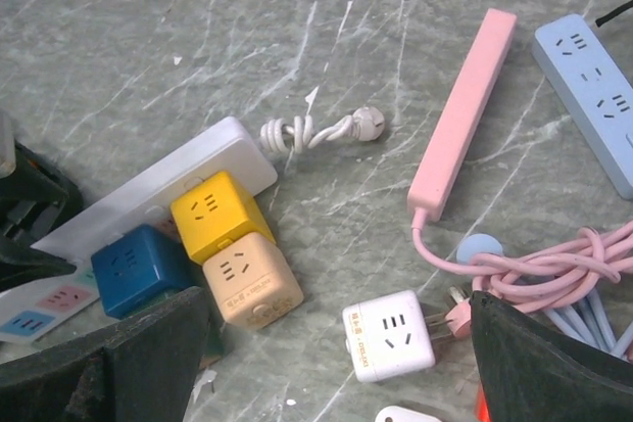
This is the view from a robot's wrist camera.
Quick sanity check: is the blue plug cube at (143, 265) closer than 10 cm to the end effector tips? no
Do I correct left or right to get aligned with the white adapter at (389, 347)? right
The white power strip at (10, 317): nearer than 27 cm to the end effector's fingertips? no
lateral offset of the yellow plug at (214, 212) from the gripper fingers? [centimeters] left: 11.0 cm
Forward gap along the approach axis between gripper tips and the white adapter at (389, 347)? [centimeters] 6.5 cm
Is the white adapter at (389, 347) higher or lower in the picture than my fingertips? lower
